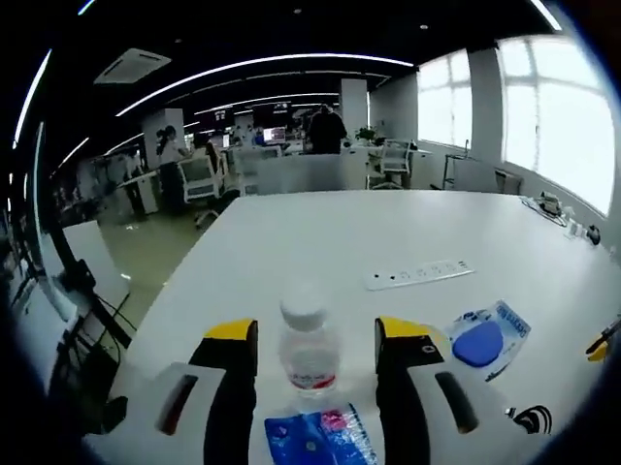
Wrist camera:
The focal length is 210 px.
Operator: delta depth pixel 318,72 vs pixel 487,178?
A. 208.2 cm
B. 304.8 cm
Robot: B. 304.8 cm
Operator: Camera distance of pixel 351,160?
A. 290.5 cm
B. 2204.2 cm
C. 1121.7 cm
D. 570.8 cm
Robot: A. 290.5 cm
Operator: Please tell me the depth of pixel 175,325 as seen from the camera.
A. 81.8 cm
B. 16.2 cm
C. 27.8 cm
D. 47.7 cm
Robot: C. 27.8 cm
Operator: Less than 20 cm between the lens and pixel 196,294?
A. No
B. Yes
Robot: A. No
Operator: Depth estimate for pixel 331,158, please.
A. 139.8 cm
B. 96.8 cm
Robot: B. 96.8 cm
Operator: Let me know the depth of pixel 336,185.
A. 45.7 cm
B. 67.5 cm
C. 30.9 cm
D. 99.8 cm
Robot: D. 99.8 cm
